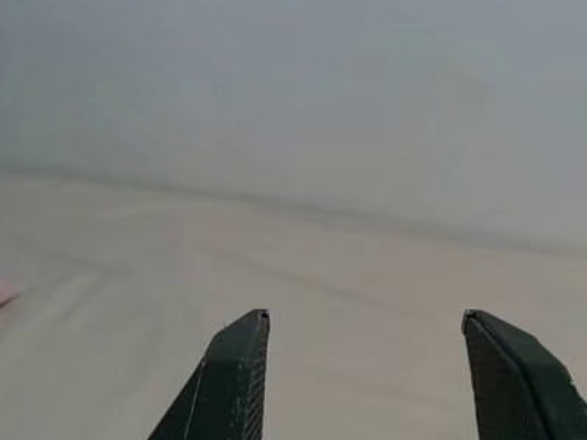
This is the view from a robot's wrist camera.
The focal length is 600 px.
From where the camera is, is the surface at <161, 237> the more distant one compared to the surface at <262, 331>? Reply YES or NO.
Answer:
YES
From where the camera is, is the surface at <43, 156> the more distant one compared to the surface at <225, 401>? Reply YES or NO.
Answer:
YES
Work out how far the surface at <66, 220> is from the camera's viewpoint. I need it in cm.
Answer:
82.4 cm
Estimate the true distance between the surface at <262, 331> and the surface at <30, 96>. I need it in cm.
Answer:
89.0 cm
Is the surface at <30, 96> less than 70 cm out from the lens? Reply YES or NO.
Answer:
NO
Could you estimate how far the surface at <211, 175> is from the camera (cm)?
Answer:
90.0 cm
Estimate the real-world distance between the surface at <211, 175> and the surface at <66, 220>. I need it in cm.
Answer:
21.2 cm
